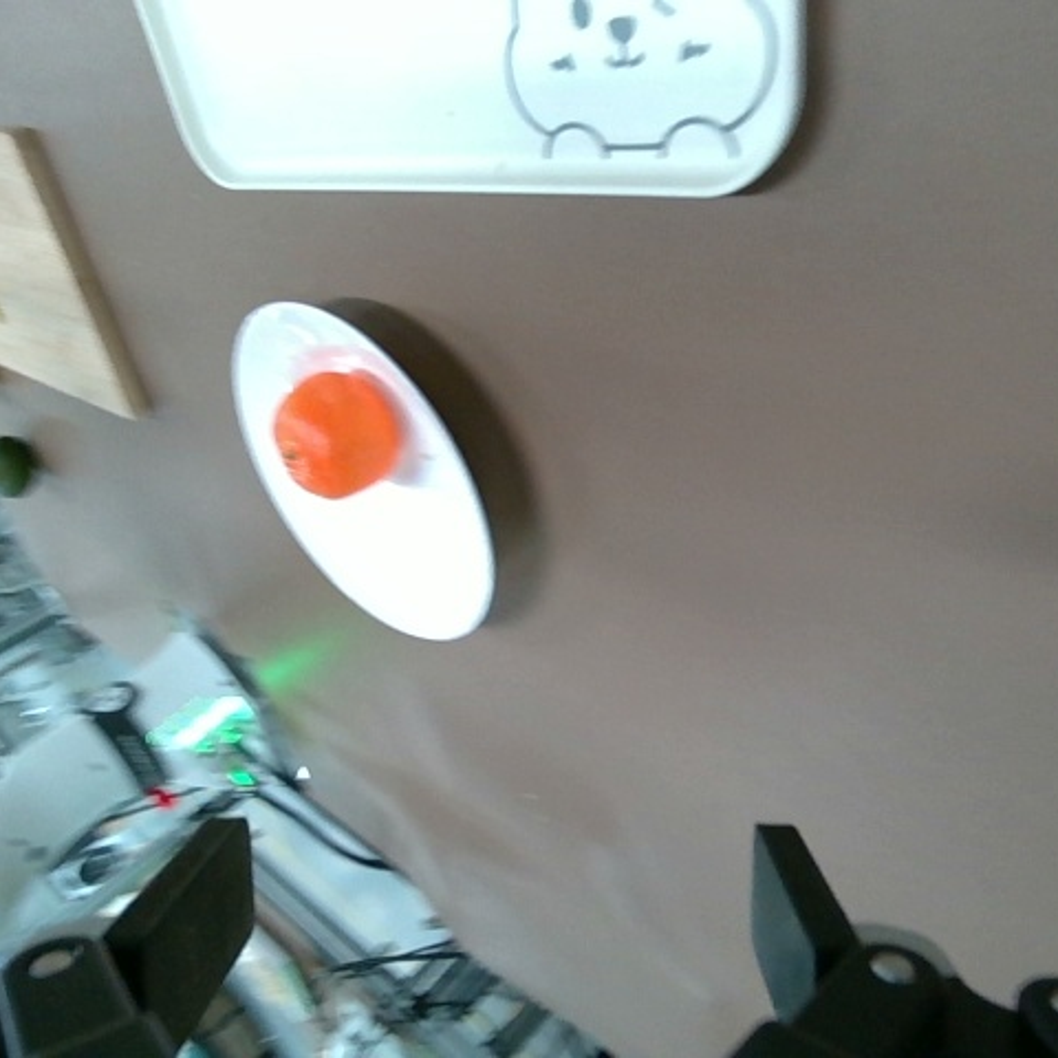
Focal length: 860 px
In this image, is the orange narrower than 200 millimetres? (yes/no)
yes
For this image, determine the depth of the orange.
467 millimetres
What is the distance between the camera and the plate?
548 millimetres
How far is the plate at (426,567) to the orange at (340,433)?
117 millimetres
